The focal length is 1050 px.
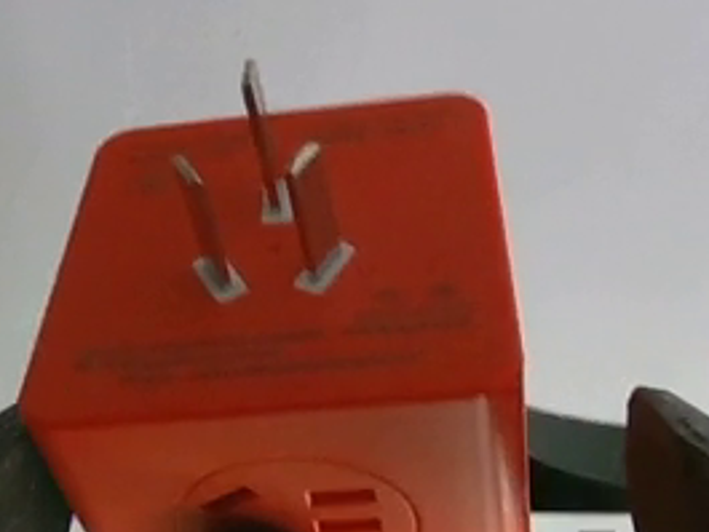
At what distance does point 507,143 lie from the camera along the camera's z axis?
2.674 feet

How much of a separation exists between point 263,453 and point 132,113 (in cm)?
66.8

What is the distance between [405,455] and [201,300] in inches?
1.23

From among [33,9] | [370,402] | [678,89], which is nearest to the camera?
[370,402]

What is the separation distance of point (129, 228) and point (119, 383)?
0.083 feet

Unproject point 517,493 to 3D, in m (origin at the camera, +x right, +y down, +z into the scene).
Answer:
(0.021, 0.029, 0.134)

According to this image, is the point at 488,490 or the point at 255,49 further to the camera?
the point at 255,49

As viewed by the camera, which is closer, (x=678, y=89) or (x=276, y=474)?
(x=276, y=474)

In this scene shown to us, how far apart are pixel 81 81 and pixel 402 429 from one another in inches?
26.61

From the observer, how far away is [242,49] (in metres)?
0.764

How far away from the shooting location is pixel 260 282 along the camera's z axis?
0.130 metres

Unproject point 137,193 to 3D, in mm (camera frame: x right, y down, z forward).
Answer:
(-30, -10, 143)

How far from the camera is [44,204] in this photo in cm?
76.6

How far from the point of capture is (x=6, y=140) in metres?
0.750

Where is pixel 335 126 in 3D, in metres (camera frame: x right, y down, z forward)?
(-0.003, -0.019, 0.146)

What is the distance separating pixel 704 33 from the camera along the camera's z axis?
2.688 feet

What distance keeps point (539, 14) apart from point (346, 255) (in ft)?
2.307

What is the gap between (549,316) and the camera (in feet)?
2.815

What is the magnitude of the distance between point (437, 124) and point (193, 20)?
642mm

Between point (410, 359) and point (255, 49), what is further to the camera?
point (255, 49)

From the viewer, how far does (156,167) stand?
0.478 ft

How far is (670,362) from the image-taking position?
88.6 centimetres

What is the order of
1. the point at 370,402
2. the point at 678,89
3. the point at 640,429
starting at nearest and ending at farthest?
1. the point at 370,402
2. the point at 640,429
3. the point at 678,89
